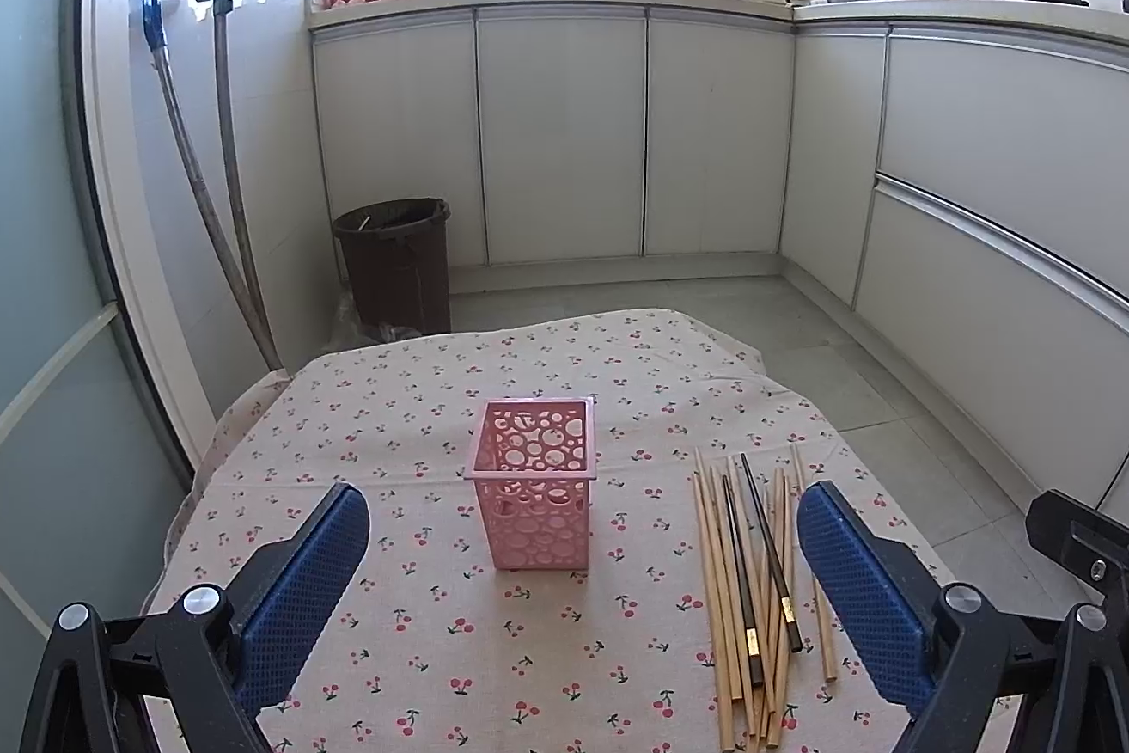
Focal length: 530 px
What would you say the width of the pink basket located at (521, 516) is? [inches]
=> Approximately 2.7 inches.
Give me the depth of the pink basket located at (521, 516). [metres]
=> Approximately 0.316 metres.
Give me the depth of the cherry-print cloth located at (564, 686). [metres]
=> Approximately 0.267 metres.
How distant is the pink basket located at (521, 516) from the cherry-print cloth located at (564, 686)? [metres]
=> Approximately 0.112 metres.
